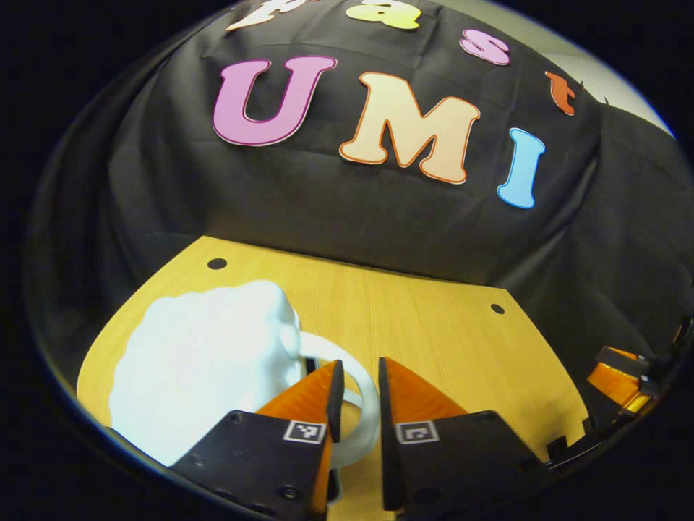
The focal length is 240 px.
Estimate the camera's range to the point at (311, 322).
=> 450 mm, roughly.
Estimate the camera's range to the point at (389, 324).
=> 484 mm, roughly.
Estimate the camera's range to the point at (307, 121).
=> 449 mm, roughly.
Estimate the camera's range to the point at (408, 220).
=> 611 mm, roughly.
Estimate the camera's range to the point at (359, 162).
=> 516 mm, roughly.
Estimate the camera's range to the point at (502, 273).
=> 699 mm, roughly.
